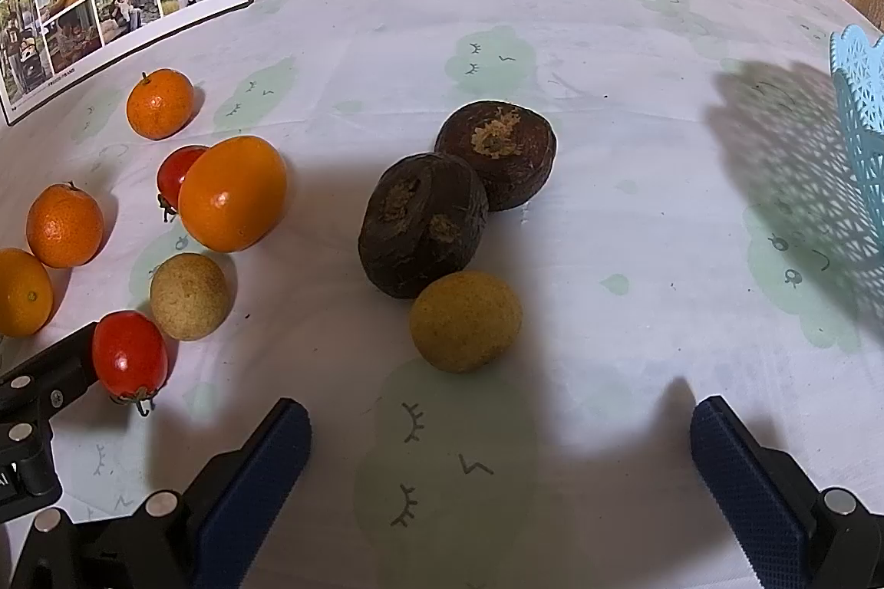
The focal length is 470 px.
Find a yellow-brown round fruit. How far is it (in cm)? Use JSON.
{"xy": [466, 320], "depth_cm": 11.1}
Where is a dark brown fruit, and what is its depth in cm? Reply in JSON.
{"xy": [423, 236], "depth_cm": 11.9}
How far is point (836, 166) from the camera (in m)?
0.17
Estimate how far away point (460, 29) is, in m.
0.24
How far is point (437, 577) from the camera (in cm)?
9.1
